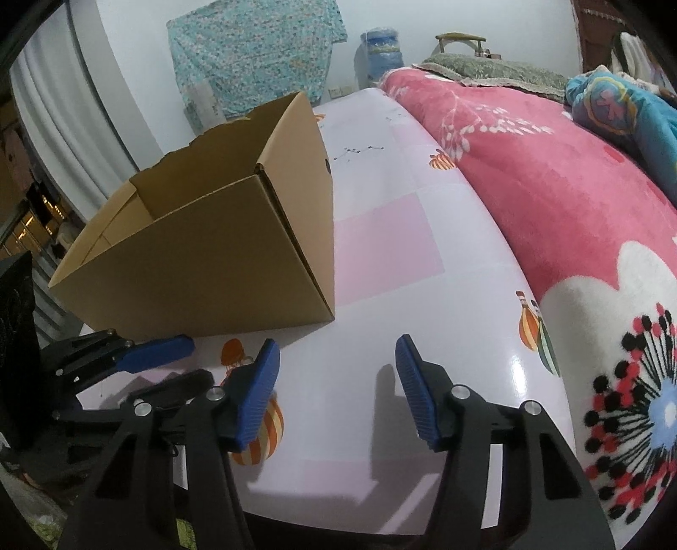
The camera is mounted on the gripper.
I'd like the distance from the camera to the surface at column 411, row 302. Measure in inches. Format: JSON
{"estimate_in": 6.1}
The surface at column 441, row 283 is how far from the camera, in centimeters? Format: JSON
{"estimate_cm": 15.2}
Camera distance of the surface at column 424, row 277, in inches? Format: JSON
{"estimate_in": 6.3}
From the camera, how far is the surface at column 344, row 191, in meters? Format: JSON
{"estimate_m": 0.263}
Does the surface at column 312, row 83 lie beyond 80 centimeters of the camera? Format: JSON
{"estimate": true}
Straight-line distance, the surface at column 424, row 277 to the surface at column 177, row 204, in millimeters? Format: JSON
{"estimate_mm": 352}
